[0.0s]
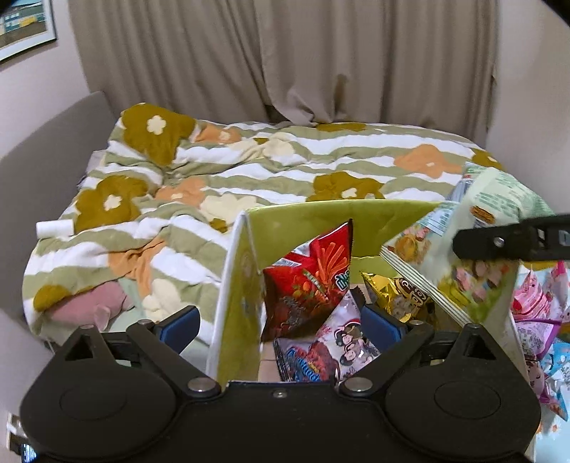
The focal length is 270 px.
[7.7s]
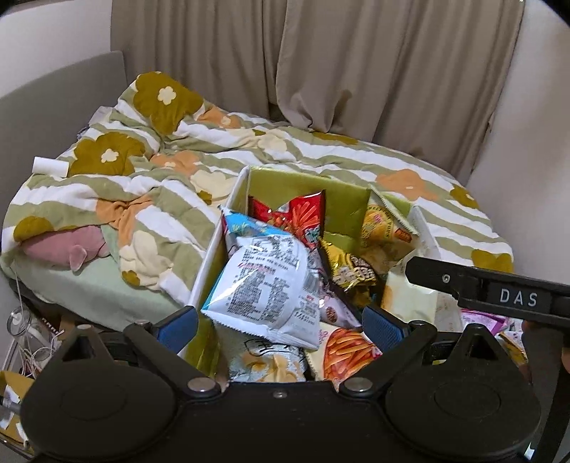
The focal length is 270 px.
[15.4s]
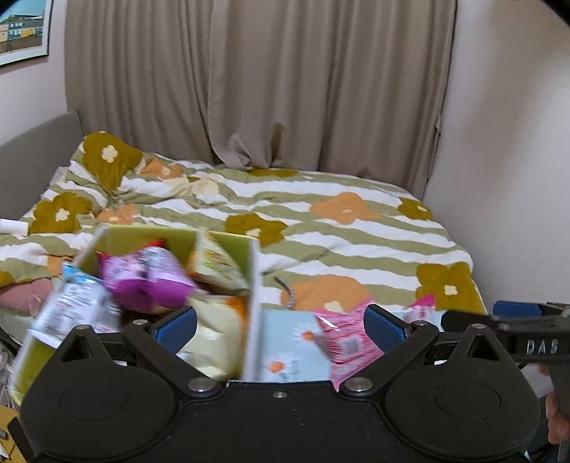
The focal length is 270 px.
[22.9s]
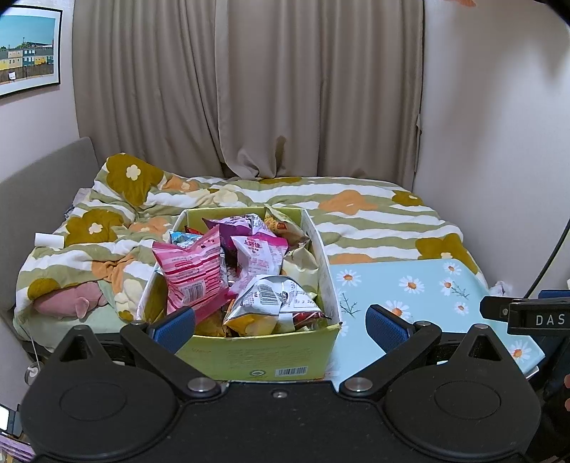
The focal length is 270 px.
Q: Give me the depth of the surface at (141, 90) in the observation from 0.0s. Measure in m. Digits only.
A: 1.061
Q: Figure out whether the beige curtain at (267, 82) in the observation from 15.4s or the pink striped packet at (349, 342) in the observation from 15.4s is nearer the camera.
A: pink striped packet
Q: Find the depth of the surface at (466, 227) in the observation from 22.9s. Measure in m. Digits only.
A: 1.103
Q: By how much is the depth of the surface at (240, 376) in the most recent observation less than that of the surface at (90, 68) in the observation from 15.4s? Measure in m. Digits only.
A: 0.619
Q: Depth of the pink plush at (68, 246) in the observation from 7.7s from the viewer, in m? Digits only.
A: 0.514
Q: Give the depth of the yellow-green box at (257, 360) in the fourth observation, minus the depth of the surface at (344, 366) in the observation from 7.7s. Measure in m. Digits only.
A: 0.078
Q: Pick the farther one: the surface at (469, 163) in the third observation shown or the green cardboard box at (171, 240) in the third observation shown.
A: surface at (469, 163) in the third observation shown
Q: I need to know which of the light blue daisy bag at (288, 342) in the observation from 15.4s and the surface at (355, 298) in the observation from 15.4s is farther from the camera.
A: surface at (355, 298) in the observation from 15.4s
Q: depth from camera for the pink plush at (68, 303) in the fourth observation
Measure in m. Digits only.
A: 0.632
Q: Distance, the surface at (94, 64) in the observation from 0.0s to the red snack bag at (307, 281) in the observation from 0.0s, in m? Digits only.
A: 1.544
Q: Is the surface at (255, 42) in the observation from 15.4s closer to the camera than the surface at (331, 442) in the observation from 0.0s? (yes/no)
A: No
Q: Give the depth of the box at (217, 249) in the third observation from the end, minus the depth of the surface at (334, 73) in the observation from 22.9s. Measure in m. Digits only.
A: -1.020
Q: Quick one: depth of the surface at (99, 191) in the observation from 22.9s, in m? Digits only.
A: 1.068
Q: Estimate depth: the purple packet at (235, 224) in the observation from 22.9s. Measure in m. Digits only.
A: 0.390
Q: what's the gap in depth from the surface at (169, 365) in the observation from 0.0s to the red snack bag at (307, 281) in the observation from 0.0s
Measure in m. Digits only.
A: 0.178
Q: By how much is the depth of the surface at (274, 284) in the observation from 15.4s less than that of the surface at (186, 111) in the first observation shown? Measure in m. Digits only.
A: 0.480
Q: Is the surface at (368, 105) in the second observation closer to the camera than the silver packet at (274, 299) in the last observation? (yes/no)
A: No
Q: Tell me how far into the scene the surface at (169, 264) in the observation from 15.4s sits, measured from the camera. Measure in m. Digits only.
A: 0.280
